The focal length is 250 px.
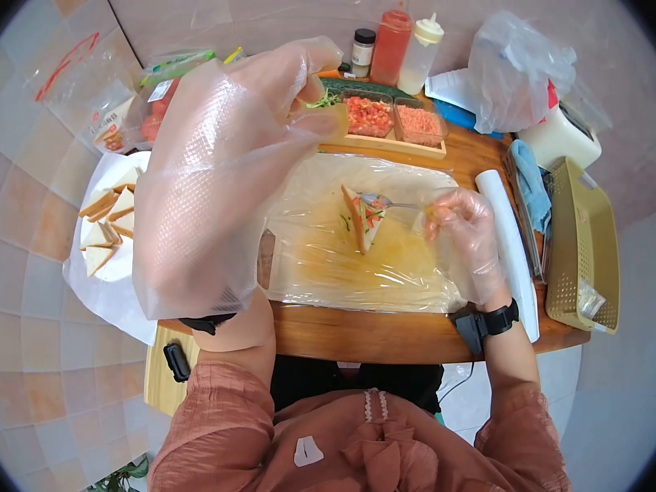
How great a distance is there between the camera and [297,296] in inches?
13.28

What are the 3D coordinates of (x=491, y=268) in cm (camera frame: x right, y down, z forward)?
(19.6, 2.6, 25.8)

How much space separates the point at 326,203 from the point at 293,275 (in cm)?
11.7

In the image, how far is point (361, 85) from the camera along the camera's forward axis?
41.5cm

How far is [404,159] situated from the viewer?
41.0cm

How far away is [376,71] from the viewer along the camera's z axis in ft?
1.404

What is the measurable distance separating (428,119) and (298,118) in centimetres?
37.9

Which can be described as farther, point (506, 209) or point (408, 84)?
point (408, 84)

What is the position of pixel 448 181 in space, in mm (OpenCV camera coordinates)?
(214, -114, 401)

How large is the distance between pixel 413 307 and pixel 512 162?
363mm

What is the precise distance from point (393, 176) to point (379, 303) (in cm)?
20.2

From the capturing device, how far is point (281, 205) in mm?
369

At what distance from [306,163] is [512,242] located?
0.366m

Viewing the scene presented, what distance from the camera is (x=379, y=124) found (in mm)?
374

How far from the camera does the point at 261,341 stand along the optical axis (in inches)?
10.13

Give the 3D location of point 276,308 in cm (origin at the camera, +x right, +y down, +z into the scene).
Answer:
(-7.2, 8.6, 33.8)

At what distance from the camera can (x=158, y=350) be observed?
1.780ft

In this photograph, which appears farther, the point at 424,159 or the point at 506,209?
the point at 424,159

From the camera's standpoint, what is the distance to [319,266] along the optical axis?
1.151 feet

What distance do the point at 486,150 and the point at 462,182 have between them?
0.452ft
